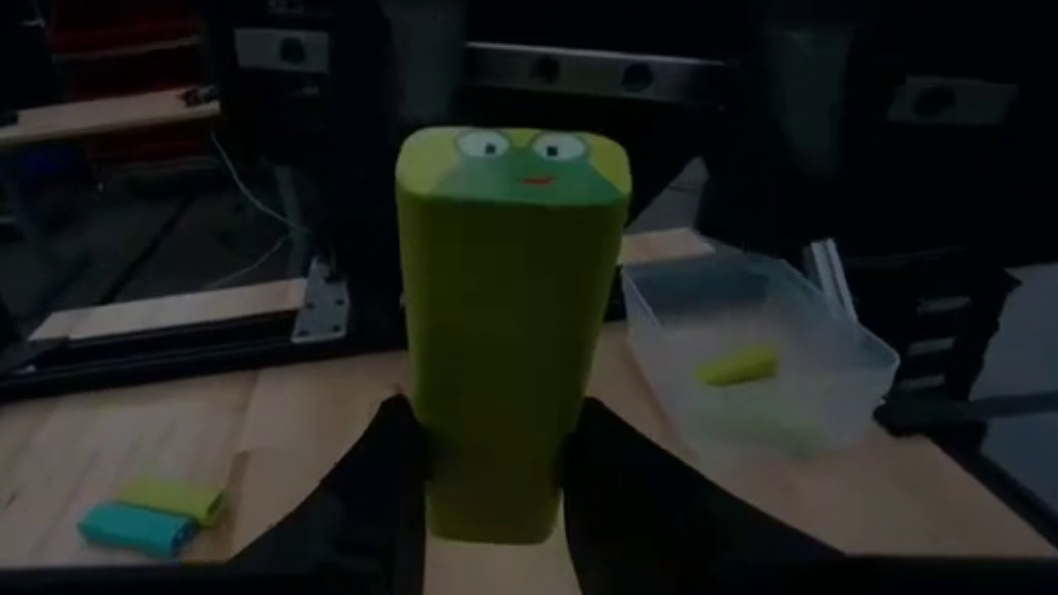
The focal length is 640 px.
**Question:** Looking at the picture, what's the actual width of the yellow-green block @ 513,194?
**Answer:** Approximately 2.4 centimeters.

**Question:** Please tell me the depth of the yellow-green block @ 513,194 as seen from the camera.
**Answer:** Approximately 7.2 centimeters.

